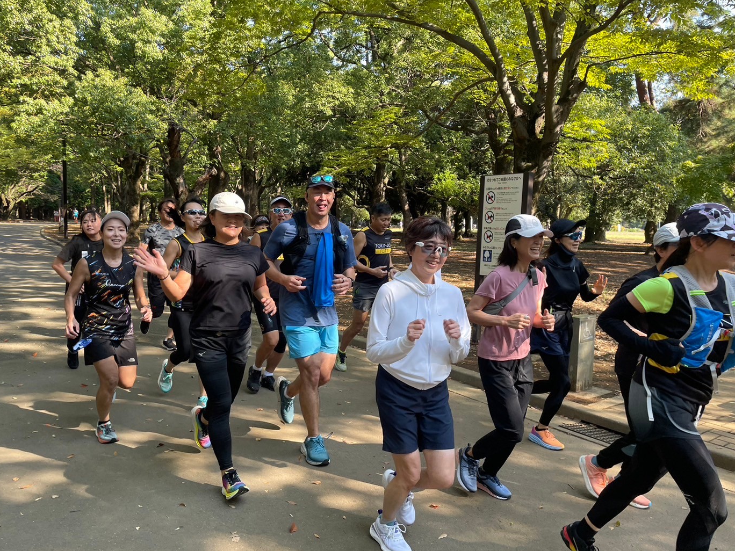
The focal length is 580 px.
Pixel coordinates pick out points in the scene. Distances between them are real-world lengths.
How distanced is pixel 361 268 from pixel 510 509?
354 centimetres

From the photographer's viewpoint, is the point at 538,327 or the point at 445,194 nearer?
the point at 538,327

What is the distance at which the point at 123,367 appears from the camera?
4.63 m

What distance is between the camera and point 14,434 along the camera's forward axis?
15.3ft

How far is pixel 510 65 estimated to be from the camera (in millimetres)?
10216

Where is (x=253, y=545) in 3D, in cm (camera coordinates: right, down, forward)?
(-64, 152, 322)

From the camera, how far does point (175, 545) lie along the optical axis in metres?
3.18

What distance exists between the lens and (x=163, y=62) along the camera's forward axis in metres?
18.3

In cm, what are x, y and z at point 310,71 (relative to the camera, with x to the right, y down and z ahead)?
(-190, -680, 1940)

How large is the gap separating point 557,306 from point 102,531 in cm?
364

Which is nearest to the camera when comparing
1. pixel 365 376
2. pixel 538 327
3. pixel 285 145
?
pixel 538 327

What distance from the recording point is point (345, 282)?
168 inches

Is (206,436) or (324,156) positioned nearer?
(206,436)

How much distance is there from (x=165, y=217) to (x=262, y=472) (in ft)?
12.1

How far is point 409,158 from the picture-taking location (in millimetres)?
22440

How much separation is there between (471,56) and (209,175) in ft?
50.8

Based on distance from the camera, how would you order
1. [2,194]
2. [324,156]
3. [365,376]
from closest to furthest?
[365,376], [324,156], [2,194]

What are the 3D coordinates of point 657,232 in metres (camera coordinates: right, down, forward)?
(2.12, -0.31, 4.28)

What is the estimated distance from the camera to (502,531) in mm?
3527

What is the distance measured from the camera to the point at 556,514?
3778 mm

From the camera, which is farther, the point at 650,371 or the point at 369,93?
the point at 369,93

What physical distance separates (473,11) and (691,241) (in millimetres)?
6685

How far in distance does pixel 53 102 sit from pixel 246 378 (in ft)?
47.9
